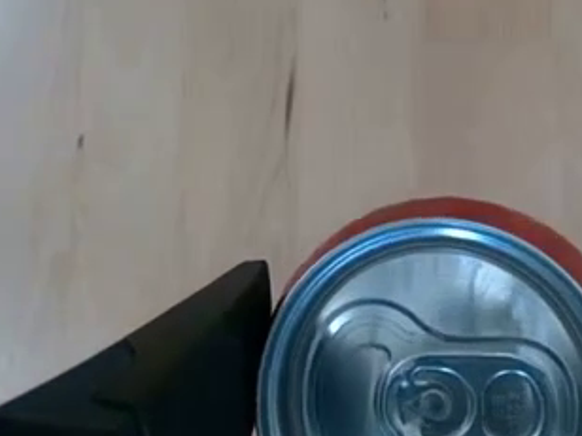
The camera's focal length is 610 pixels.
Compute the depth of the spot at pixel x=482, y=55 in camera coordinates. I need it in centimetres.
Roughly 19.2 cm
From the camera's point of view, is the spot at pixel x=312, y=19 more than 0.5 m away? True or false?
False
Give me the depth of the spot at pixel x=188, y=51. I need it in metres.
Roughly 0.227 m
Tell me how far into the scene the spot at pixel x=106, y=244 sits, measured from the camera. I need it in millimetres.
Roughly 231 mm
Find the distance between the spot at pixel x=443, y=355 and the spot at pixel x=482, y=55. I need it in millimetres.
Roughly 134 mm
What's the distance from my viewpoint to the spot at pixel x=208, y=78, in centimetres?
Roughly 22.3 cm
